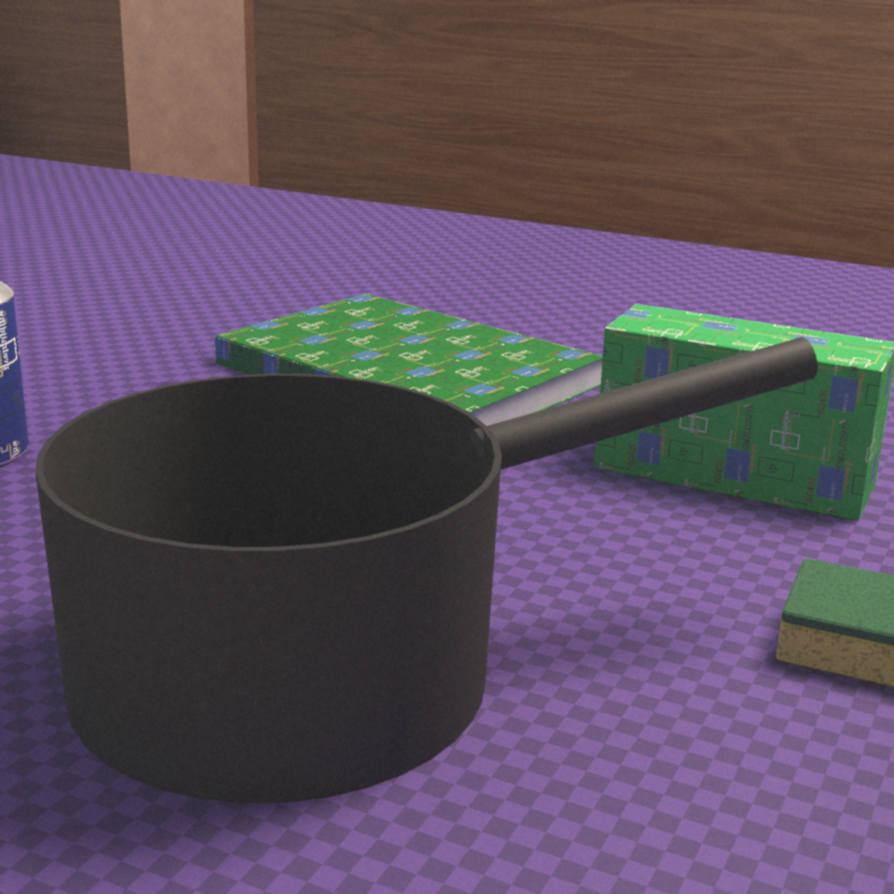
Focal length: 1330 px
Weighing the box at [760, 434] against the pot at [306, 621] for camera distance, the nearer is the pot.
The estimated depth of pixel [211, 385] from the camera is 66 centimeters.
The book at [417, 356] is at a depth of 100 centimeters.
